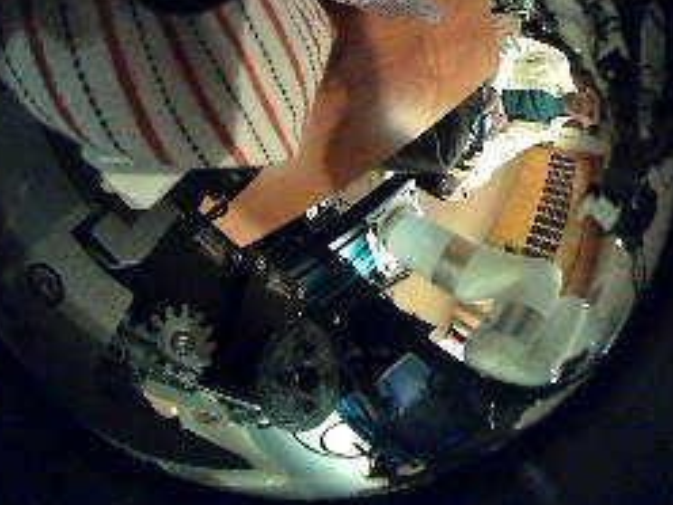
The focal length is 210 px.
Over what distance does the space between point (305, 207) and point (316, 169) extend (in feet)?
0.141

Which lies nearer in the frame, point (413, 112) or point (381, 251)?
point (413, 112)

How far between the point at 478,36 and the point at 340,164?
46.9 cm

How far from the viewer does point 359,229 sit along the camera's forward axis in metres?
0.370

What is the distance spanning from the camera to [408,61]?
0.178 m

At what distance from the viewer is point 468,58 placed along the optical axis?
0.792 feet

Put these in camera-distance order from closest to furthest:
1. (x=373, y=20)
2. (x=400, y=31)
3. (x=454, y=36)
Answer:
(x=373, y=20) → (x=400, y=31) → (x=454, y=36)

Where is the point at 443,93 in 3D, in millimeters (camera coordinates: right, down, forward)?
(189, -225, 246)

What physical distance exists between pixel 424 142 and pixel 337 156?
66.0 cm

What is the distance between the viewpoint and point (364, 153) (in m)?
0.221

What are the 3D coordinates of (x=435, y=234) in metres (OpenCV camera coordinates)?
(0.164, -0.016, 0.349)

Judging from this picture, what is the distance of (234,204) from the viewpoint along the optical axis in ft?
0.581

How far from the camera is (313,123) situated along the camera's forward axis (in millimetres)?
166

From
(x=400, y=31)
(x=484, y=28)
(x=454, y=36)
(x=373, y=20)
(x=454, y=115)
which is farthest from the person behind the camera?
(x=454, y=115)

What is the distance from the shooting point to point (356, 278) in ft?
1.483

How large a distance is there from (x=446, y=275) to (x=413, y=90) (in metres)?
0.276

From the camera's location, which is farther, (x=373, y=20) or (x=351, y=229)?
(x=351, y=229)

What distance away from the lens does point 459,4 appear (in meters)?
0.160

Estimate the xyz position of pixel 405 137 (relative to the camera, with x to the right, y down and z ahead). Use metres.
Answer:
(0.100, -0.144, 0.245)

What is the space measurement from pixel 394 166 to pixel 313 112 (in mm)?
746

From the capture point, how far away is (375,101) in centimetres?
18.8

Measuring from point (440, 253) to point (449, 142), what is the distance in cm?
56.4
